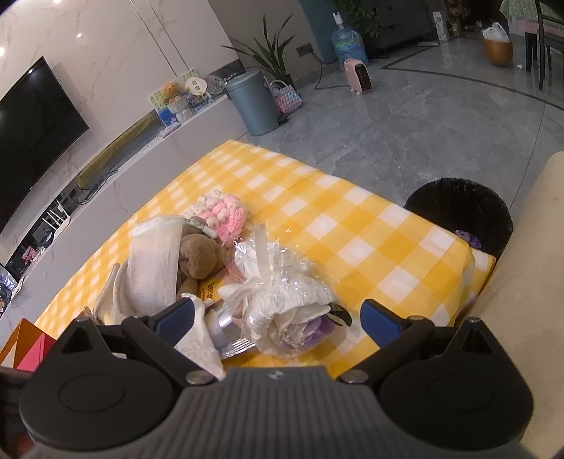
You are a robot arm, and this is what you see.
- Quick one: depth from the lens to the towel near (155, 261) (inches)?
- 10.0 inches
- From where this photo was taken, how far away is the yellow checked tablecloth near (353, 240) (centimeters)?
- 26.1 centimeters
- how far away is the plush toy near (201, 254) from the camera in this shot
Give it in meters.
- 0.250 meters
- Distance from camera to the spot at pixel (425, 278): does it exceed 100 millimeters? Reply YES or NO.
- YES
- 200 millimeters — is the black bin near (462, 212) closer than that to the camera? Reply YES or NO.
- NO
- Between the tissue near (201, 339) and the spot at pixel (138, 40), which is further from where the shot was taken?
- The spot at pixel (138, 40)
